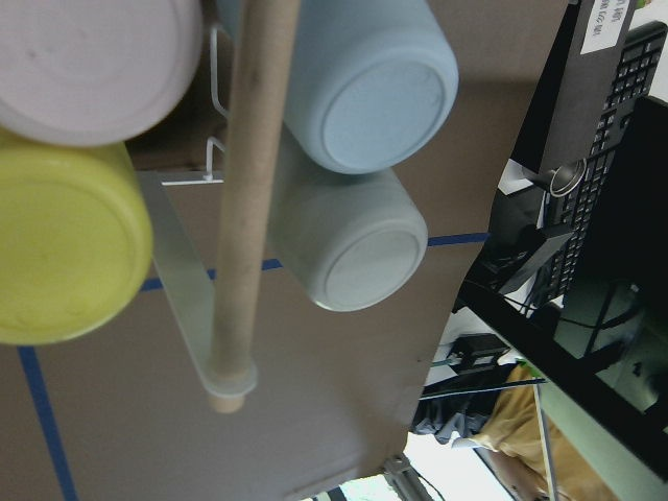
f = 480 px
- Determine the additional camera distance of the surface at 518,408 over the surface at 510,325.
- Around 686 mm.
- Estimate how far from the lens the surface at 70,120 is.
- Around 115 mm.
- What's the range from the camera to the surface at 135,239?
- Around 138 mm.
- How far off is the surface at 297,109 from whoever took this picture?
- Around 152 mm.
- Depth reading at the surface at 127,40?
- Around 112 mm.
- Tell me the distance between the surface at 127,40 and the surface at 70,120.
- Around 23 mm.
- What is the distance between the camera and the surface at 364,167?
- Around 174 mm.
